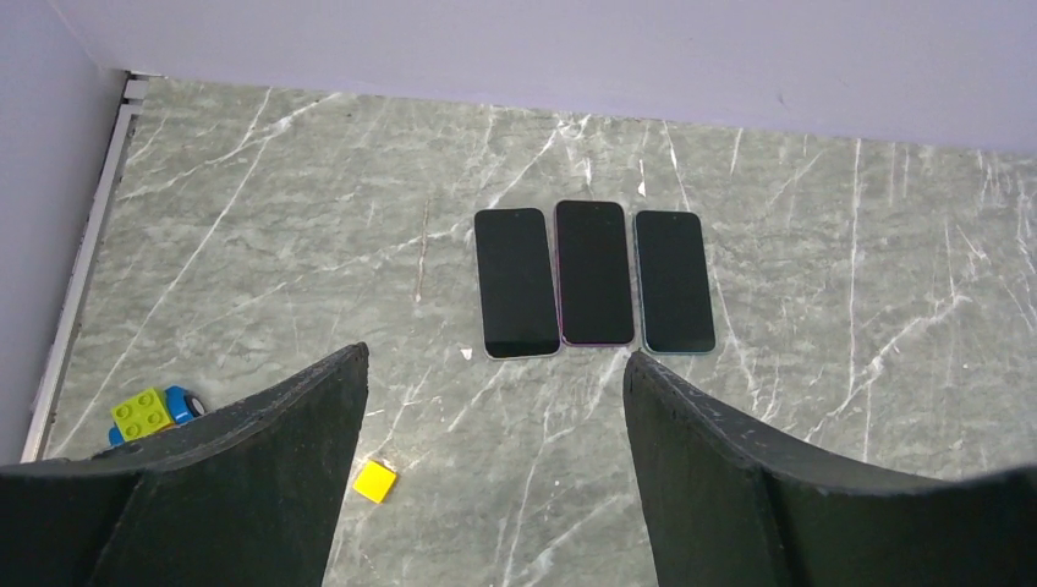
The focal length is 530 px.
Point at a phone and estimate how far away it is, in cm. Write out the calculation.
Location: (512, 256)
Endpoints: (509, 210), (523, 356)
Span in pixels = √((523 - 509)² + (356 - 210)²) = 147 px
True span ≈ 14.3 cm
Depth = focal length × true span / span in pixels = 530 × 14.3 / 147 = 51.6 cm
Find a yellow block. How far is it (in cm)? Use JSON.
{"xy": [142, 416], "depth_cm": 38.8}
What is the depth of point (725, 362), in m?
0.505
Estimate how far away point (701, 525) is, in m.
0.087
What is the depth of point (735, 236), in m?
0.552
